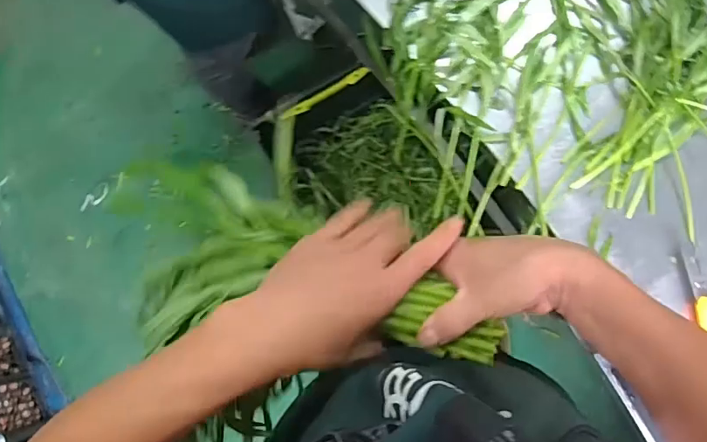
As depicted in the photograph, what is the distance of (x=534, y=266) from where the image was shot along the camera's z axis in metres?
0.376

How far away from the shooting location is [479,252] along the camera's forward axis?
0.390 meters

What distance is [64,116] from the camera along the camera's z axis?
157.7cm

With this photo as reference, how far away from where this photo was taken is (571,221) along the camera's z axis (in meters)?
0.548

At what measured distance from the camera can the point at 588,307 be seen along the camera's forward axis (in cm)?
37.4

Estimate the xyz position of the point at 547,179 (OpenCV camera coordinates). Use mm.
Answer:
(211, -49, 558)

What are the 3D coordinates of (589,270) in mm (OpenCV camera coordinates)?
(174, 33, 368)

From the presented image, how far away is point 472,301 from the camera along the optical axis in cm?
38.5

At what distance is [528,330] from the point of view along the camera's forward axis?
1.293 m

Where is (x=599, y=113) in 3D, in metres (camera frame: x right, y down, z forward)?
(0.282, -0.130, 0.566)

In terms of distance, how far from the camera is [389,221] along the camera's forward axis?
465mm

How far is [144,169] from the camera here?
4.951 feet
